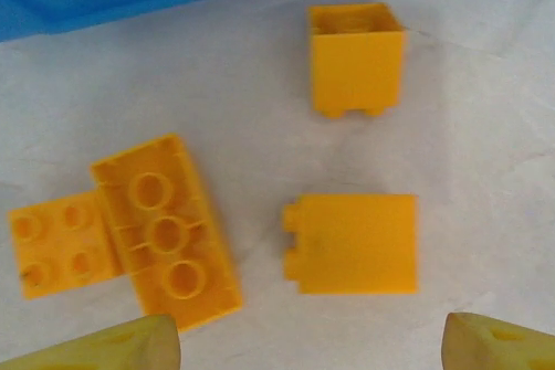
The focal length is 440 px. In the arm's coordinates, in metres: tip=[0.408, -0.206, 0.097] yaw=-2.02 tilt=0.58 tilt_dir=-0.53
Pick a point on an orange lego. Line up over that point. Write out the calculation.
Orange lego: pixel (355, 239)
Spot straight below the gripper: (302, 302)
Error right in the picture ≈ 0.017 m
Error up in the picture ≈ 0.019 m
Picture right, in the arm's axes = (cos(yaw), sin(yaw)) = (cos(-2.02), sin(-2.02)) = (-0.434, -0.901)
Picture up, in the arm's axes = (-sin(yaw), cos(yaw)) = (0.901, -0.434)
Move = error right × picture right + error up × picture up = 0.017 × (-0.434, -0.901) + 0.019 × (0.901, -0.434) = (0.010, -0.024) m
Goal = tip + move = (0.408, -0.206) + (0.010, -0.024) = (0.418, -0.230) m
Distance to move = √(0.010² + (-0.024)²) = 0.026 m
Lined up to begin with (within 0.02 m)? 0.026 ≥ 0.02, so no
